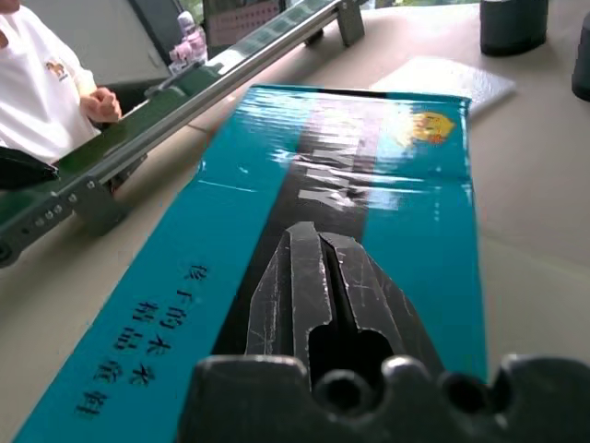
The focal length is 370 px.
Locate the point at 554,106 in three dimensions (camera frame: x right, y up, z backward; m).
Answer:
(0.220, 0.095, -0.302)

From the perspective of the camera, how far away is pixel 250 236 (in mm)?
161

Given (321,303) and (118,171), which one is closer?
(321,303)

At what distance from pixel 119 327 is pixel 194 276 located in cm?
3.3

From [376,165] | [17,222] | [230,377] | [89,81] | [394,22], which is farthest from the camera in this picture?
[89,81]

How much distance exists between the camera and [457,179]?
0.163 meters

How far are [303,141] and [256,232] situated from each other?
62 mm

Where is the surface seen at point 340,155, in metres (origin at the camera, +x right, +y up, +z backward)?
(0.025, 0.033, -0.186)

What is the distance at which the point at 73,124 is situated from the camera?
84.3 centimetres

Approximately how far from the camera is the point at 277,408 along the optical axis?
0.167ft

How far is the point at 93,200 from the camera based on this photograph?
401 mm

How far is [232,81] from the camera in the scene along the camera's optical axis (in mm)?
453

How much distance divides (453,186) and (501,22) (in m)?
0.318

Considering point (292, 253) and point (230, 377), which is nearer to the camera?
point (230, 377)

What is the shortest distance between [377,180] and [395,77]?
32.2 centimetres

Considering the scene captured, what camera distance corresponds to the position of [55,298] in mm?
389

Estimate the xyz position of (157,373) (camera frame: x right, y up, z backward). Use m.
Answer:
(-0.047, -0.054, -0.127)

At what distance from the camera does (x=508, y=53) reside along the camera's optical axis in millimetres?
385

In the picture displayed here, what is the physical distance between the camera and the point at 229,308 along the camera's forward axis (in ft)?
0.480

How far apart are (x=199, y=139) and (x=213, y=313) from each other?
44.6cm

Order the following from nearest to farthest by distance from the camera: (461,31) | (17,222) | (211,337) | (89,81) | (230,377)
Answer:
(230,377)
(211,337)
(17,222)
(461,31)
(89,81)

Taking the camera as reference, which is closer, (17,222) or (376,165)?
(376,165)

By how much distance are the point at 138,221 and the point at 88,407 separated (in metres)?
0.343
